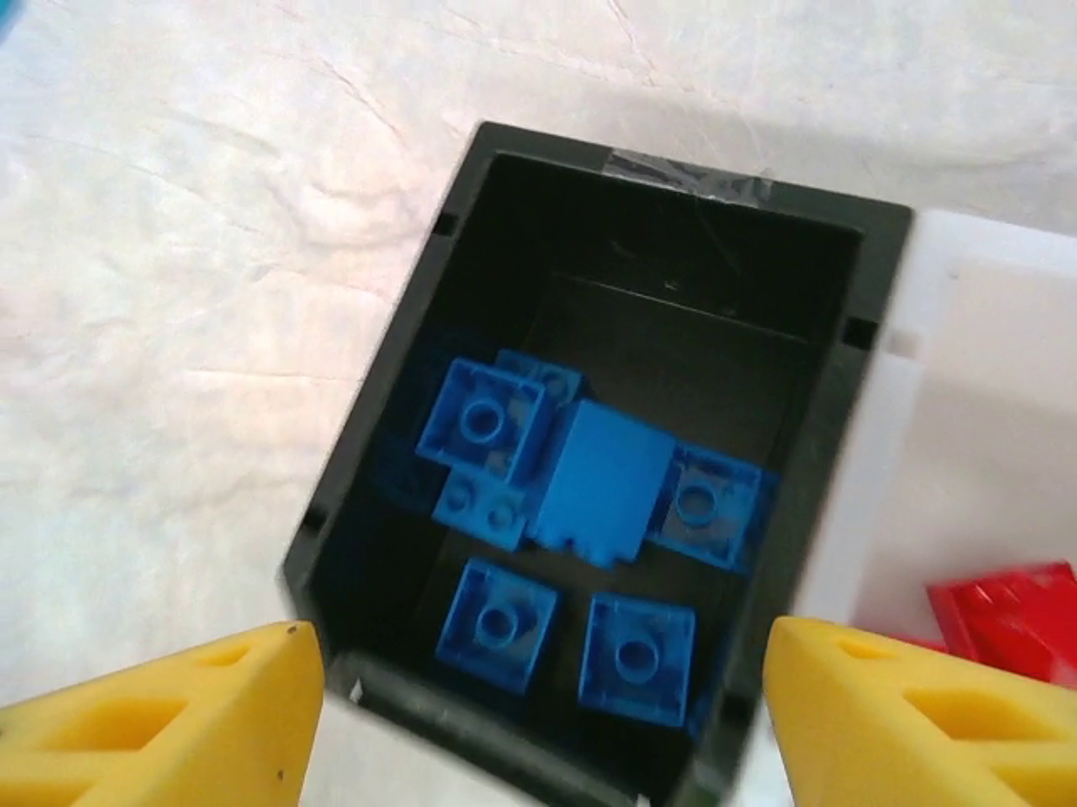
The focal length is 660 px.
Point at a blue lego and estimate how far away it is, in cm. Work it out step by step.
Pixel: (603, 485)
Edge pixels: (575, 554), (623, 416)
Size in the image = √((623 - 575)² + (554 - 416)²) = 146 px
Real size ≈ 4.3 cm
Depth = focal length × real size / size in the image = 660 × 4.3 / 146 = 19.4 cm
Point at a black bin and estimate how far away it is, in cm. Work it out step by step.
Pixel: (386, 439)
Edge pixels: (479, 768), (673, 161)
Size in the image = √((673 - 479)² + (768 - 161)²) = 637 px
Real size ≈ 18.1 cm
Depth = focal length × real size / size in the image = 660 × 18.1 / 637 = 18.8 cm
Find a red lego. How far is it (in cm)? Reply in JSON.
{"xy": [1010, 614], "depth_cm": 15.4}
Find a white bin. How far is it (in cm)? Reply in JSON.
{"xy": [997, 390], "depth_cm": 20.5}
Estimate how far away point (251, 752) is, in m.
0.073
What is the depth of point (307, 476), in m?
0.267
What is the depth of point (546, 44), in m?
0.291
